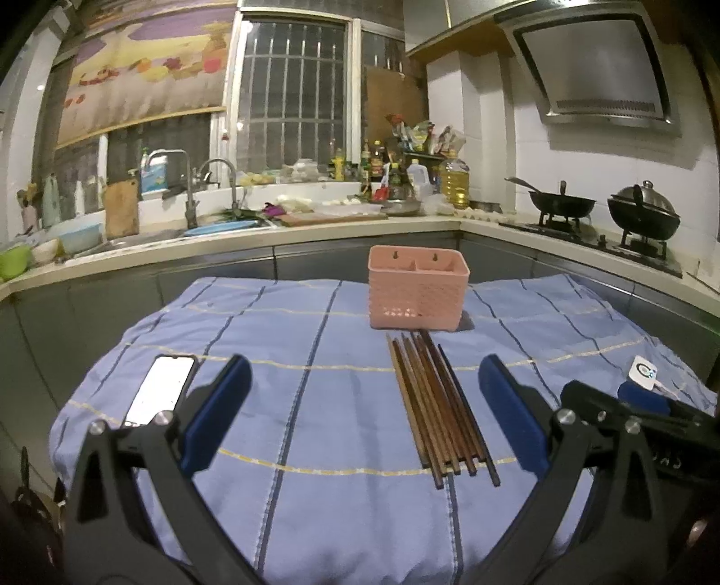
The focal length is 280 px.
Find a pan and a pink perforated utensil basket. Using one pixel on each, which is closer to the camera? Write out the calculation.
Pan: at (562, 204), depth ~ 81.3 cm
Pink perforated utensil basket: at (416, 295), depth ~ 43.5 cm
Comparison: 43.5 < 81.3
Answer: pink perforated utensil basket
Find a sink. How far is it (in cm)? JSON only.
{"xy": [135, 238], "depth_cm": 89.2}
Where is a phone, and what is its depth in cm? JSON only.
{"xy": [162, 389], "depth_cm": 27.1}
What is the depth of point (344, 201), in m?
1.086
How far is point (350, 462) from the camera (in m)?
0.227
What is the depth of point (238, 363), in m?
0.098
